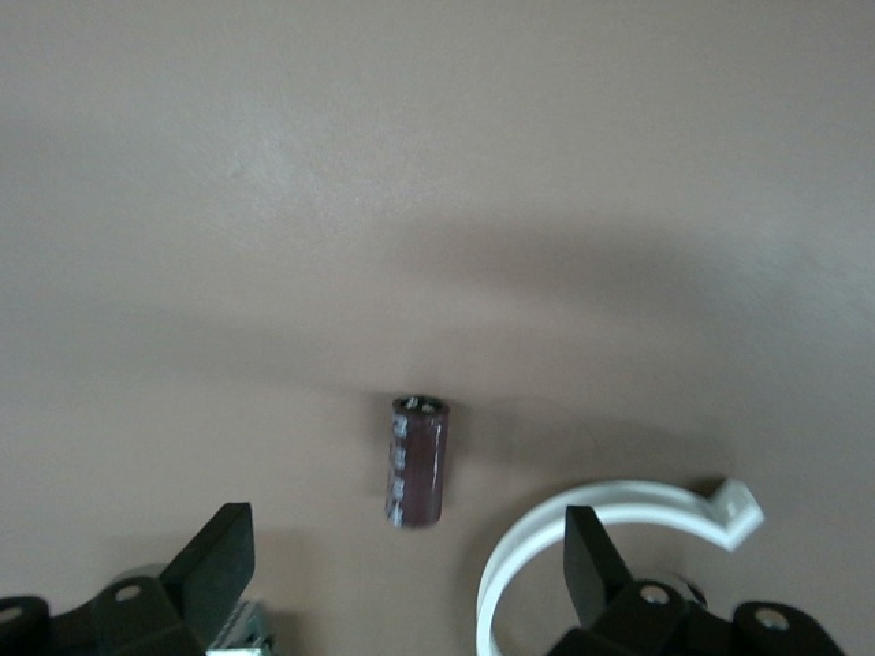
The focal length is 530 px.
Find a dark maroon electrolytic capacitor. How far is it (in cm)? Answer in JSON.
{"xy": [416, 462], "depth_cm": 25.5}
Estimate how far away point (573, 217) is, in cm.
25.4
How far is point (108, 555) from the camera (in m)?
0.31
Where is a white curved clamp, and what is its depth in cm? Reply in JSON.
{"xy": [651, 502], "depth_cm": 26.8}
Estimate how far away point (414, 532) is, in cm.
29.6
